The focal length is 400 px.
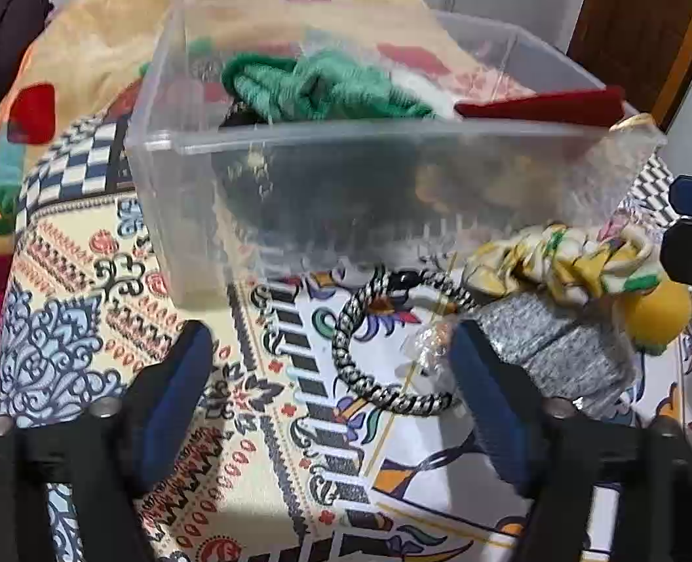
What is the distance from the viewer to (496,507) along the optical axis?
0.120 m

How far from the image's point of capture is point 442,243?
178mm

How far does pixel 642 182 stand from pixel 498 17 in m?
1.832

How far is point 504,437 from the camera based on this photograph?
78 millimetres

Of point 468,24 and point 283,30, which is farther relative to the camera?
point 468,24

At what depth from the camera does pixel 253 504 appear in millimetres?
114

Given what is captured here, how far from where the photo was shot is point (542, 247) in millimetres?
136

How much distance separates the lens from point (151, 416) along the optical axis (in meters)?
0.072

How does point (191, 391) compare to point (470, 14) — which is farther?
point (470, 14)

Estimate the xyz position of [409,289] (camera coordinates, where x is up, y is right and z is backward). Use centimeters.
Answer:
(-0.3, 2.5, -16.0)

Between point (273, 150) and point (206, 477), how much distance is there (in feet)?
0.347

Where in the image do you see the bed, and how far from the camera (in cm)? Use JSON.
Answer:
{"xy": [267, 455], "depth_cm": 12.5}

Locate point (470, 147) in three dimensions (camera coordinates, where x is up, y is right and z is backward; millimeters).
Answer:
(45, 43, -129)

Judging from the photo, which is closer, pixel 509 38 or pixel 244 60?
pixel 244 60

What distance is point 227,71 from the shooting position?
0.165 metres

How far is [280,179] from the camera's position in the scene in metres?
0.118

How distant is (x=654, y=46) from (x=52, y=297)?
2174 mm

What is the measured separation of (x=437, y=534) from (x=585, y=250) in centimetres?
10.9
